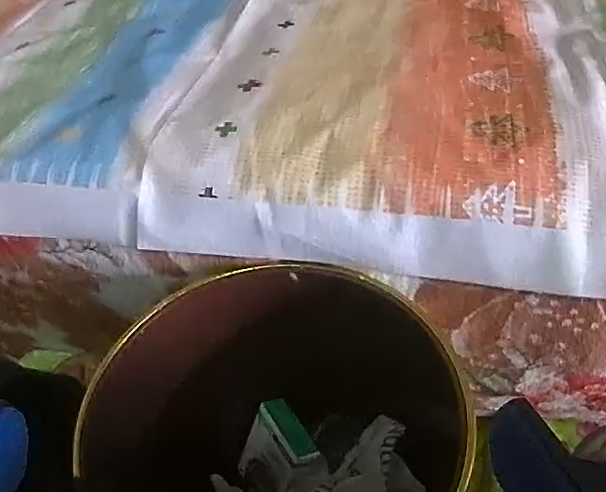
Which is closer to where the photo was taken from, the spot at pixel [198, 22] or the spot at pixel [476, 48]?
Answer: spot at pixel [476, 48]
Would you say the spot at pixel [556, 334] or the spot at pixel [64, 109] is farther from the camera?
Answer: spot at pixel [64, 109]
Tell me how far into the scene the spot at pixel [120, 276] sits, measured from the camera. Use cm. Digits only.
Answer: 45.3
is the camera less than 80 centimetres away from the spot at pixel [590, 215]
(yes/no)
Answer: yes
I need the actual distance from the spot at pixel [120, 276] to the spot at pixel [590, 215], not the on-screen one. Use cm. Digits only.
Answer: 35.5
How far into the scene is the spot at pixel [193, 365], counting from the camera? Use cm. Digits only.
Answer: 43.7
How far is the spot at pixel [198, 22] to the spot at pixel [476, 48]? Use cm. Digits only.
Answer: 28.6
